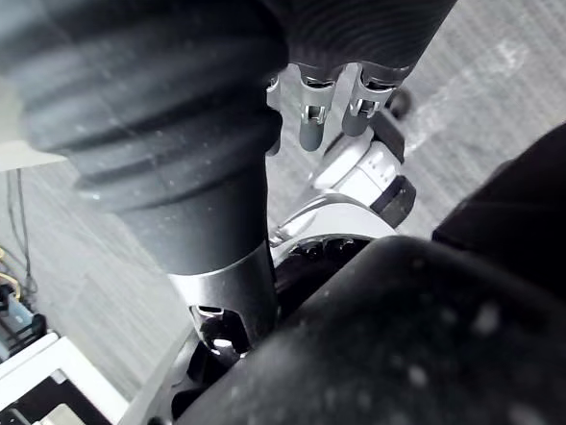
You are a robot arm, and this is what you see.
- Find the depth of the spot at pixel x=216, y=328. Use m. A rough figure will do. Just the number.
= 0.08
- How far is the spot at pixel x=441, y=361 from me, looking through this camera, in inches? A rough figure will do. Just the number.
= 3
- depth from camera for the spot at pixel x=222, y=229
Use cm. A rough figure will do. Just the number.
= 6
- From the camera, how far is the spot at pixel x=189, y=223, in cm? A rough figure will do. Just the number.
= 6
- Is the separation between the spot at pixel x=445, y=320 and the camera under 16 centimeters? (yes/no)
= yes
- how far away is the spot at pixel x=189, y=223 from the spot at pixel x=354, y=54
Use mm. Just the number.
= 72
